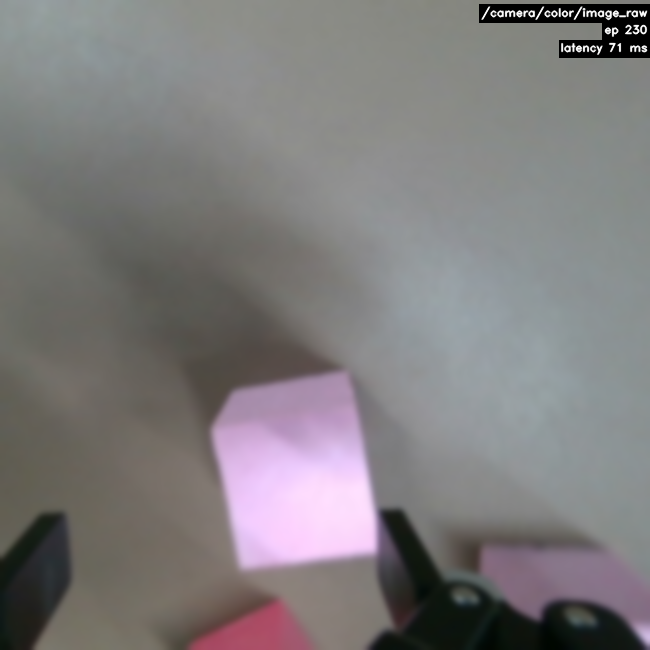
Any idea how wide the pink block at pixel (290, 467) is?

Probably around 6cm.

